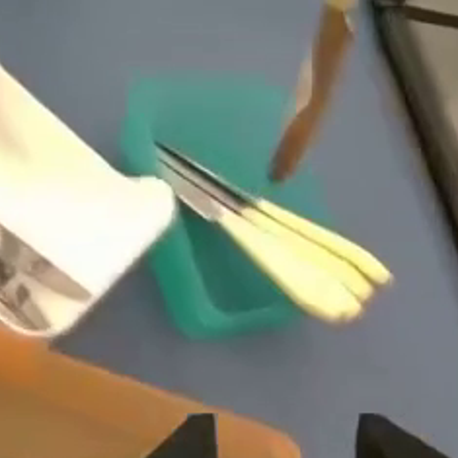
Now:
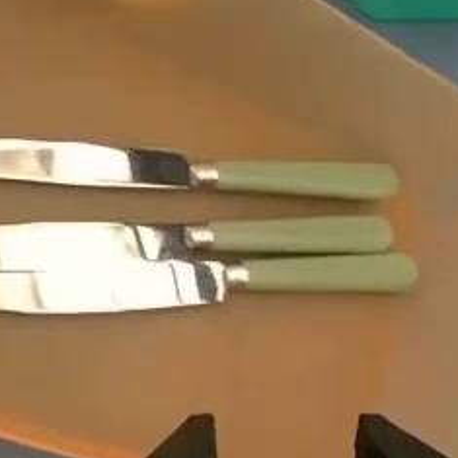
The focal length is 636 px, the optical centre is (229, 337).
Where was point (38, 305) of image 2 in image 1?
out of view
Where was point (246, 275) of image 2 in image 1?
out of view
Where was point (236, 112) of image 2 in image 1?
[87, 429]
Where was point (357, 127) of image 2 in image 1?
hidden
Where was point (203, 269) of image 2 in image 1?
out of view
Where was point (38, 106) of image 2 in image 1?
out of view
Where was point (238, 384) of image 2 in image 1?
out of view
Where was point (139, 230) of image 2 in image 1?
out of view
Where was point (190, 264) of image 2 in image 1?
out of view
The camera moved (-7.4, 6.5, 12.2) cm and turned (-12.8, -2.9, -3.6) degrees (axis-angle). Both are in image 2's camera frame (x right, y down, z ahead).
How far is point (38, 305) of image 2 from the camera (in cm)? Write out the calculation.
Match in image 1: out of view, so can't triangulate
Depth by eye ≈ 24.0 cm
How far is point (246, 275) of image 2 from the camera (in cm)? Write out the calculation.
Match in image 1: out of view, so can't triangulate
Depth by eye ≈ 27.2 cm
